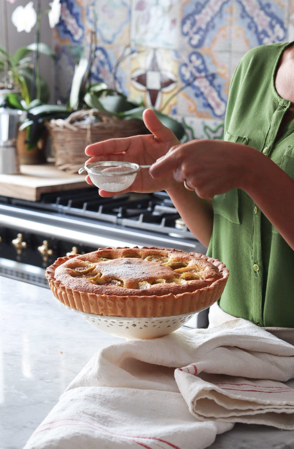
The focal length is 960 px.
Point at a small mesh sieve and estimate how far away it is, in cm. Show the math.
Position in the image: (112, 174)
Opposite edges: (78, 172), (149, 166)
Size in pixels = sqrt((149 - 78)^2 + (172 - 166)^2) = 71 px
Physical size ≈ 11.2 cm
Distance from the camera = focal length * physical size / size in pixels = 960 * 11.2 / 71 = 151.4 cm
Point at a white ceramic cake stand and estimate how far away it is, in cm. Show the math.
Position in the image: (136, 324)
Opposite edges: (68, 307), (188, 320)
Size in pixels = sqrt((188 - 68)^2 + (320 - 307)^2) = 121 px
Physical size ≈ 16.8 cm
Distance from the camera = focal length * physical size / size in pixels = 960 * 16.8 / 121 = 133.3 cm
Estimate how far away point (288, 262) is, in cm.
152.7
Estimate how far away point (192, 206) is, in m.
1.647
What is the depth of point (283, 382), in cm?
134.6
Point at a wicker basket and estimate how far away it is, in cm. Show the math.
Position in the image: (86, 135)
Opposite edges: (52, 147), (140, 119)
Size in pixels = sqrt((140 - 52)^2 + (147 - 119)^2) = 92 px
Physical size ≈ 26.7 cm
Distance from the camera = focal length * physical size / size in pixels = 960 * 26.7 / 92 = 278.6 cm
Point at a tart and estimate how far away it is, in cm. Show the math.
Position in the image: (137, 281)
Opposite edges: (48, 281), (226, 281)
Size in pixels = 226 - 48 = 178 px
Physical size ≈ 25.2 cm
Distance from the camera = focal length * physical size / size in pixels = 960 * 25.2 / 178 = 135.9 cm
